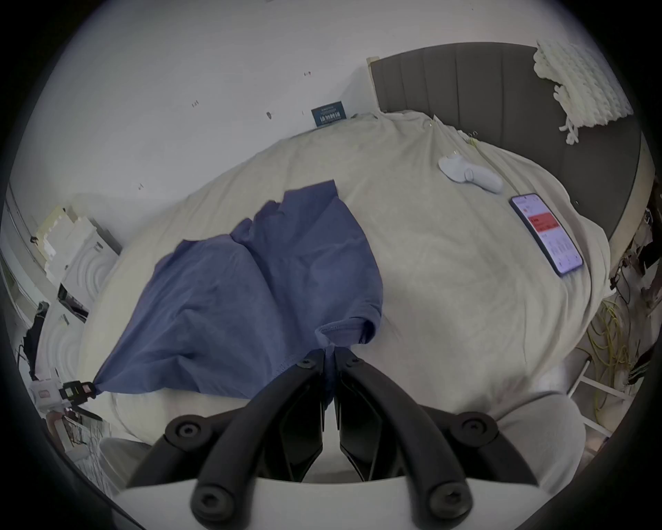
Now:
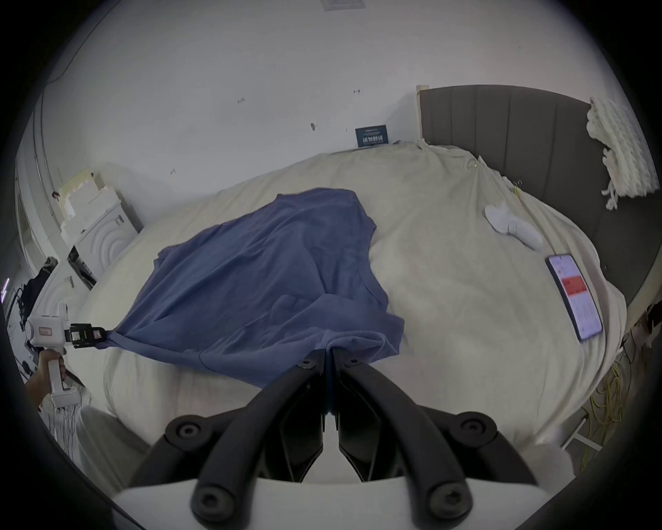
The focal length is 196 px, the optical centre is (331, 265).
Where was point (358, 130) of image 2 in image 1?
[314, 111]
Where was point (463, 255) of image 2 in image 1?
[420, 206]
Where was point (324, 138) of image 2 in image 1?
[282, 124]
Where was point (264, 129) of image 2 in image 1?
[222, 127]
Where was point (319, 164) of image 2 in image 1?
[279, 149]
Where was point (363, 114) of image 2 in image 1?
[317, 94]
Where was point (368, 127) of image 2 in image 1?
[324, 106]
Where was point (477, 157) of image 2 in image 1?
[432, 117]
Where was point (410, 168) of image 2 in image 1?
[366, 137]
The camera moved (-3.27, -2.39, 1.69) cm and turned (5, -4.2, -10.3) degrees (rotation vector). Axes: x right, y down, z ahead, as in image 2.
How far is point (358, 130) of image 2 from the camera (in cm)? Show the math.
Match in image 1: (314, 111)
Lens distortion: too large to triangulate
Depth by eye ≈ 91.0 cm
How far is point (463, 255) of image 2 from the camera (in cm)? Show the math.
Match in image 1: (420, 206)
Lens distortion: too large to triangulate
Depth by eye ≈ 25.9 cm
